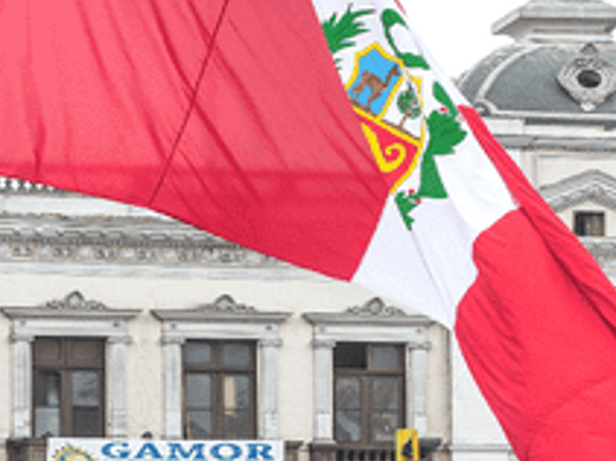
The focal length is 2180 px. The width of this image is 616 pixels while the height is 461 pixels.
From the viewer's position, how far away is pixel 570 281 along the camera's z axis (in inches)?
490

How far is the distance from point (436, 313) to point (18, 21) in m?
3.10

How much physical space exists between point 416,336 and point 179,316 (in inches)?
179

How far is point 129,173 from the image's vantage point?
12729mm

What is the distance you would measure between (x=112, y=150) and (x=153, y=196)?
39cm

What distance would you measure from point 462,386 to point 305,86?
27698 millimetres

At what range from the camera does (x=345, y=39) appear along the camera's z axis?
41.9ft

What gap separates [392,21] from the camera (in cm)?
1279

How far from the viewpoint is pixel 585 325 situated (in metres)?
12.3

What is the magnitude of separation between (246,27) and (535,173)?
91.9 feet

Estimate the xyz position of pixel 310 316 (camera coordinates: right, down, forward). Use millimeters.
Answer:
(53, 1563, 39703)

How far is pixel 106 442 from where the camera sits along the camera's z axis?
3706 cm

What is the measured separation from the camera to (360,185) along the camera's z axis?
41.4ft

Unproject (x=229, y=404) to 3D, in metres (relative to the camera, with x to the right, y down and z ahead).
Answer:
(-1.41, 3.13, 39.30)

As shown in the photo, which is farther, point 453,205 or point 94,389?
point 94,389

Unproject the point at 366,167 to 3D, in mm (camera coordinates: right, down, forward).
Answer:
(333, -360, 12671)

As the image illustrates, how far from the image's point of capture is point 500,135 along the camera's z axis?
40412 mm

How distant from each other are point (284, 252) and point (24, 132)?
1714 millimetres

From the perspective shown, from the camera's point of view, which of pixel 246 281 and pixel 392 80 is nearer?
pixel 392 80

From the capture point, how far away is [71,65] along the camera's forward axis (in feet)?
42.5
